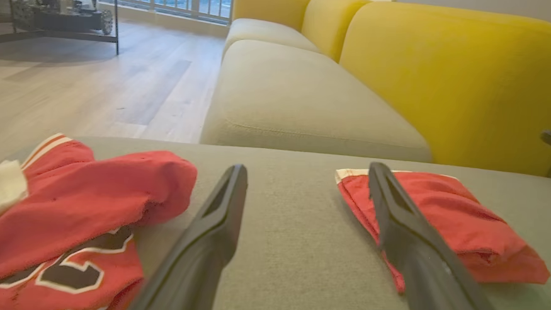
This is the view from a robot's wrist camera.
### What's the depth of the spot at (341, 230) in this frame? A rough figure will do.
Close to 13 inches.

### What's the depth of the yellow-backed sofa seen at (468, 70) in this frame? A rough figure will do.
Close to 28 inches.

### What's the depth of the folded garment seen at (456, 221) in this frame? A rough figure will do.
Close to 11 inches.

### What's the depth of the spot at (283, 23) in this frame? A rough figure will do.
Close to 110 inches.

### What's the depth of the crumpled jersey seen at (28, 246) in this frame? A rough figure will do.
Close to 9 inches.

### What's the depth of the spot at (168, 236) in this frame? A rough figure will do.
Close to 12 inches.

